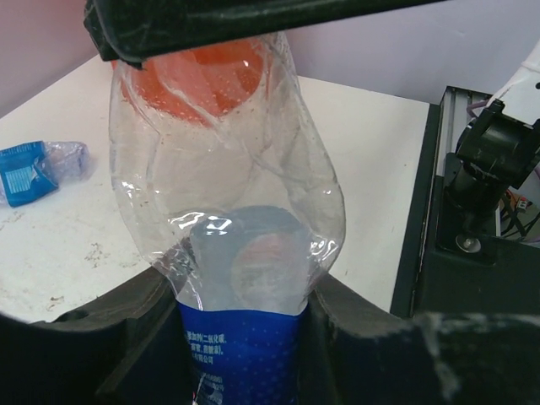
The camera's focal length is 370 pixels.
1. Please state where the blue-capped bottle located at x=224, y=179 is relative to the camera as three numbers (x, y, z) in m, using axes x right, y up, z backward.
(-0.010, 0.008, -0.109)
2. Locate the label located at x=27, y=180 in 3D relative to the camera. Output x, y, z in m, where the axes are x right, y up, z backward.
(-0.324, 0.037, -0.508)
